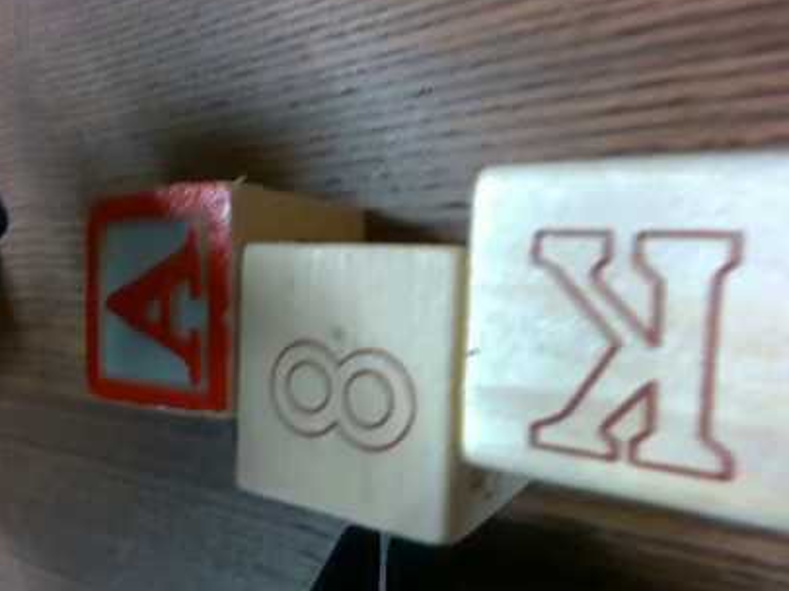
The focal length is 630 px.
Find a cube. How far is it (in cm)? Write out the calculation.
Position in the image: (663, 266)
Edge pixels: (639, 497), (674, 156)
Size in pixels = sqrt((674 - 639)^2 + (497 - 156)^2) = 343 px
Actual size: about 2.8 cm
Depth = focal length * actual size / size in pixels = 630 * 2.8 / 343 = 5.1 cm
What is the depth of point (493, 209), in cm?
5.8
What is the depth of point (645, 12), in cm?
7.8
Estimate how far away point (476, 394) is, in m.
0.060
